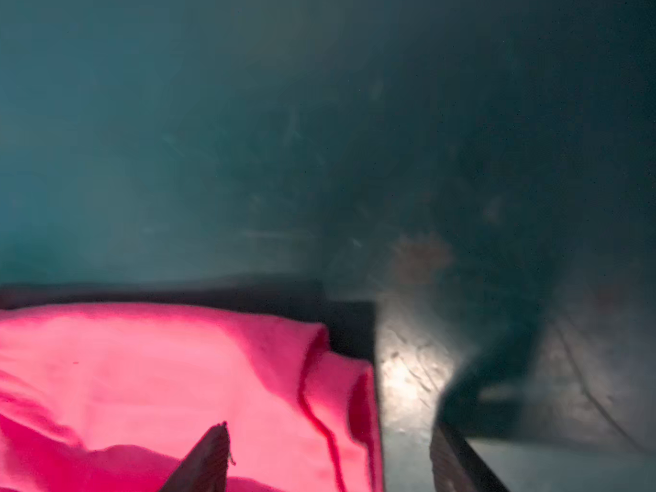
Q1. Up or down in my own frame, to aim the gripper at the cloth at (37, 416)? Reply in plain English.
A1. It's down.

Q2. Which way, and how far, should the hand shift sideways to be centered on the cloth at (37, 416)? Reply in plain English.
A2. My estimate is 5.9 inches left.

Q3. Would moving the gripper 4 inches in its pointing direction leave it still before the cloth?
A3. No

